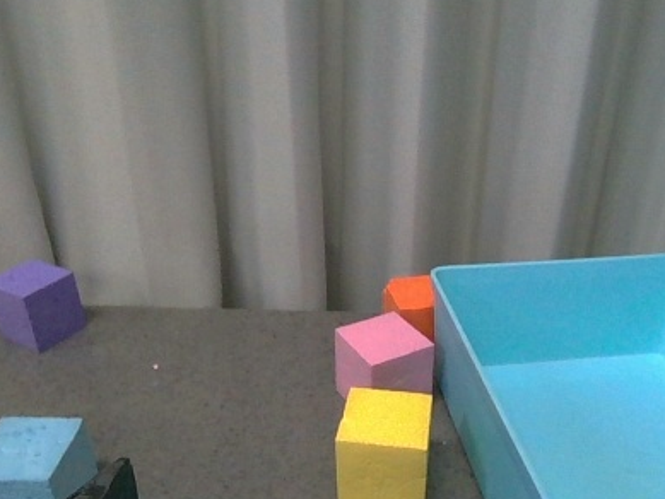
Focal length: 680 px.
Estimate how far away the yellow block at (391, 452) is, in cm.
42.9
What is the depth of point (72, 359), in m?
0.64
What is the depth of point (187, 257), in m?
0.69
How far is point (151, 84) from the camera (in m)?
0.60
